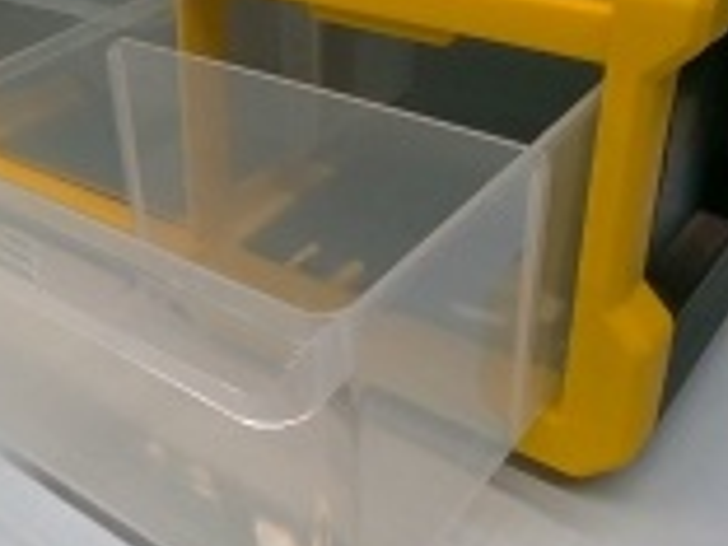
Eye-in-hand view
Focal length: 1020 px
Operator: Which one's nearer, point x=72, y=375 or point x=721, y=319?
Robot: point x=72, y=375
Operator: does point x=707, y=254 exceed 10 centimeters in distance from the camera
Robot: Yes
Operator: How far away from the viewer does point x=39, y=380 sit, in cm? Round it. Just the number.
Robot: 20
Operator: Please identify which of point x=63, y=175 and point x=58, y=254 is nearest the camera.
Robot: point x=58, y=254
